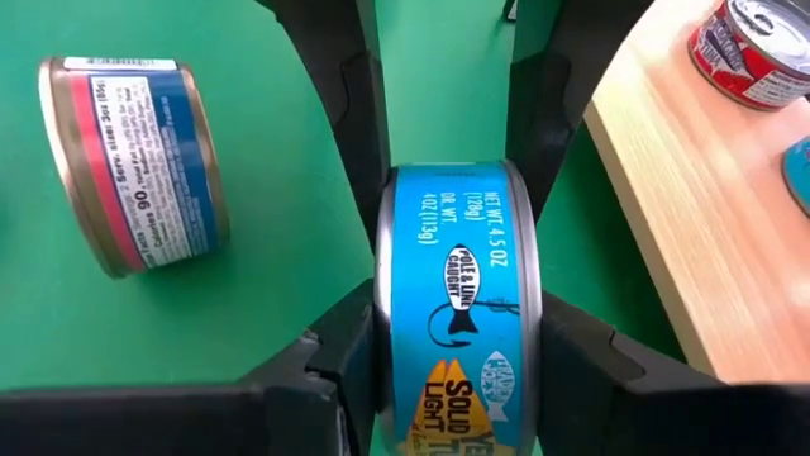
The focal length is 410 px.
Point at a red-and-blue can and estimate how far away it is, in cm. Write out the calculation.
Position in the image: (133, 165)
Edges: (109, 58), (164, 265)
Apparent span = √((164 − 109)² + (265 − 58)²) = 214 px
True span ≈ 7.6 cm
Distance from the camera = focal length × true span ÷ apparent span = 410 × 7.6 ÷ 214 = 14.6 cm
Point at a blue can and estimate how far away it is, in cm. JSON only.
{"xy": [462, 304], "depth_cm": 8.5}
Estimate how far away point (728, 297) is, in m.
0.201
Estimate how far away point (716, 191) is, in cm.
23.3
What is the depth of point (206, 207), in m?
0.150
